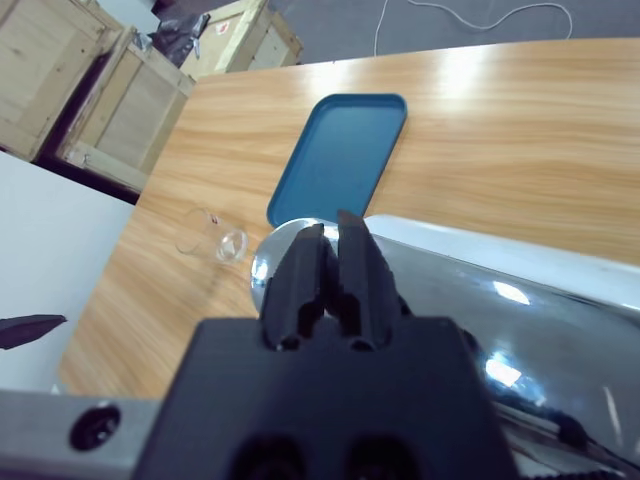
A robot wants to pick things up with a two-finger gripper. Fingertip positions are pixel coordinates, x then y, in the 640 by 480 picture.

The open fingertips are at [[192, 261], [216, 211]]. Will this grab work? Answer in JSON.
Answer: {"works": true}

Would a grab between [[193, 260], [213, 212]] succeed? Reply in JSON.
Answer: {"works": true}

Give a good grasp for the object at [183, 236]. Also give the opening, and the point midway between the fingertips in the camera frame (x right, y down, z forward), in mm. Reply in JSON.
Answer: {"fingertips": [[195, 262], [217, 212]], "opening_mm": 87, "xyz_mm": [-192, -25, 469]}

